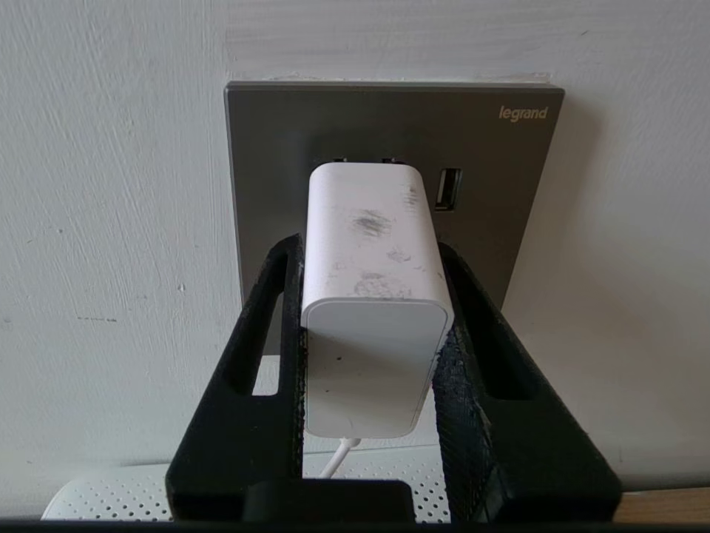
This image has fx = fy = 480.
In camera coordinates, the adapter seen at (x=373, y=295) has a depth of 3.7 in.
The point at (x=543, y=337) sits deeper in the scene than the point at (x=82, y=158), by 2.2 in.
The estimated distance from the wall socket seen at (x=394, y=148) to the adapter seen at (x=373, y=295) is 2.1 in.
